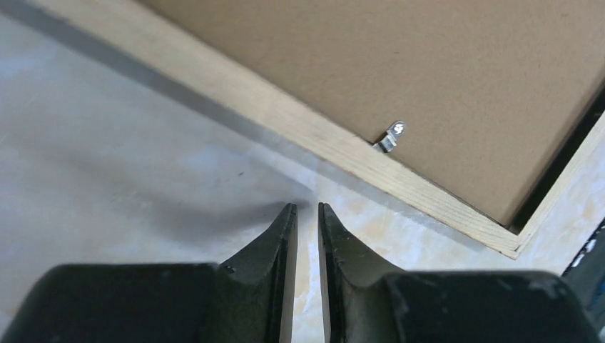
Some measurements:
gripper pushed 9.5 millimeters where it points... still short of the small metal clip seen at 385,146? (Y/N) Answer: Y
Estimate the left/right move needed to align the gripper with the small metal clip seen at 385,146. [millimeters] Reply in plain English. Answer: Estimate: 37 millimeters to the right.
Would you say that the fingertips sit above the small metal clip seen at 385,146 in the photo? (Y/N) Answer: N.
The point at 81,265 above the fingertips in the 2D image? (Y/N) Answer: N.
